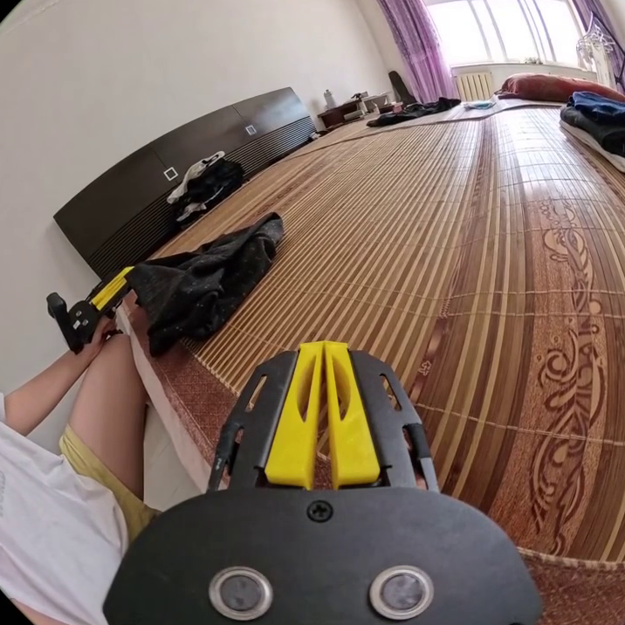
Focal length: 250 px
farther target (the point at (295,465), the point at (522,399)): The point at (522,399)
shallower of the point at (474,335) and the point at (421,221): The point at (474,335)
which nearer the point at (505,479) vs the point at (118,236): The point at (505,479)
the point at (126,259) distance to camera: 1263 mm
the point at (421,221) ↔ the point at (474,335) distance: 193 mm
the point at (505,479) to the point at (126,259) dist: 1777 mm
